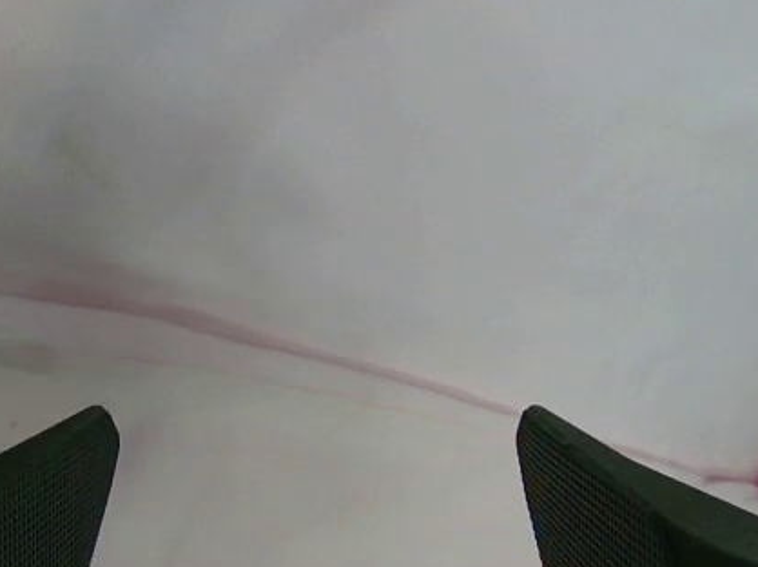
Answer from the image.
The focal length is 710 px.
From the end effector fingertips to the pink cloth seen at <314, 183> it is 8.5 centimetres.
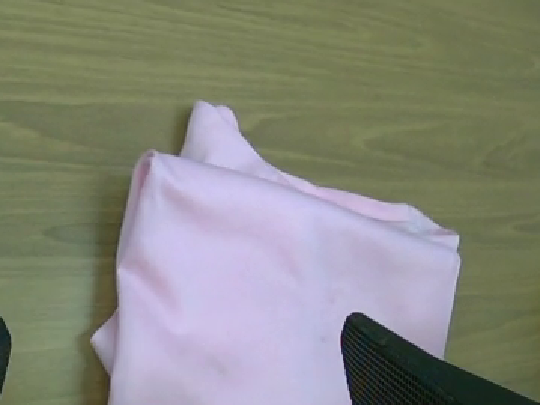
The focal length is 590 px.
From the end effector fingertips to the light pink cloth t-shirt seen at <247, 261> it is 21.9 centimetres.
